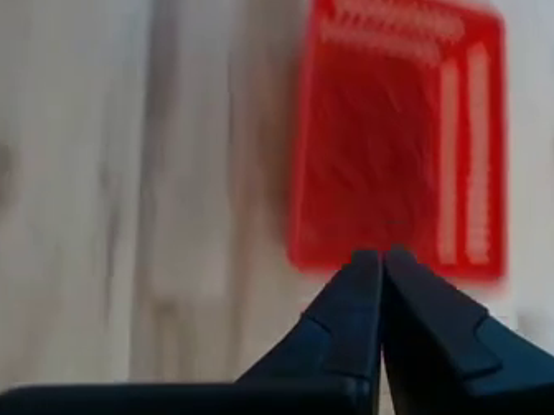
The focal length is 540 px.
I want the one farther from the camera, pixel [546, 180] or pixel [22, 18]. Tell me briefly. pixel [546, 180]
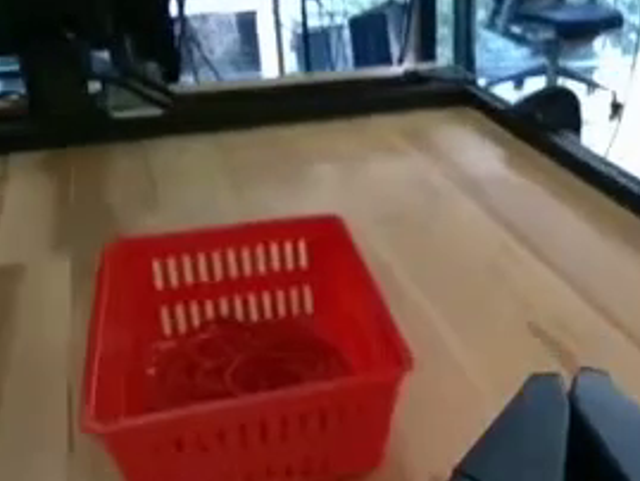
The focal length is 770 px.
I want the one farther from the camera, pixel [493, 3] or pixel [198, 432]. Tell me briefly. pixel [493, 3]
